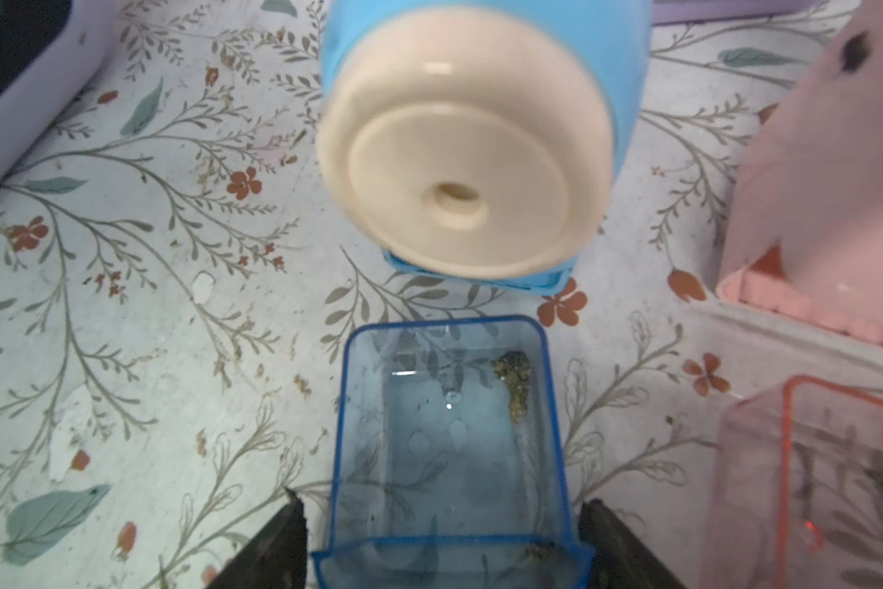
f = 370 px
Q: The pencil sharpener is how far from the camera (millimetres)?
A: ~49 mm
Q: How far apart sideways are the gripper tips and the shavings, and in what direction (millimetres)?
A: Right by 21 mm
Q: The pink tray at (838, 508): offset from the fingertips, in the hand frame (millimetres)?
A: Right by 101 mm / up by 3 mm / forward by 4 mm
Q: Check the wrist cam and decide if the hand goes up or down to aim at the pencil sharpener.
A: Up
